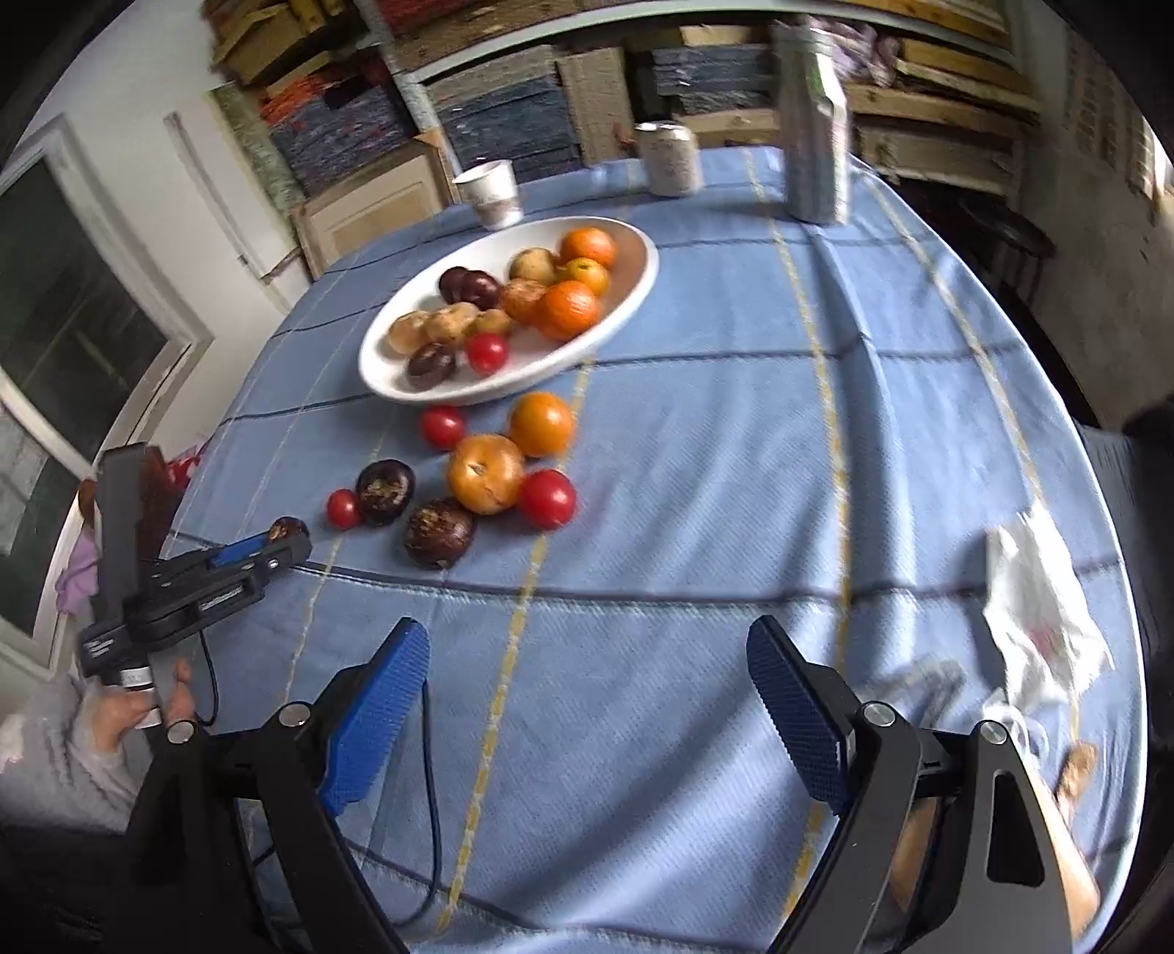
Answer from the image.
Q1. With the gripper opened to 5.3 centimeters, will the red tomato located at x=548, y=494 fit between the fingers? (Y/N)
A1. Y

Q2. Pick the nearer of the paper cup and the white oval plate. Reply in plain English.
A2. Of the two, the paper cup and the white oval plate, the one nearest the camera is the white oval plate.

Q3. Can you tell how far the red tomato located at x=548, y=494 is from the camera? Reply in plain English.
A3. From where the picture was taken, the red tomato located at x=548, y=494 is about 23 centimeters away.

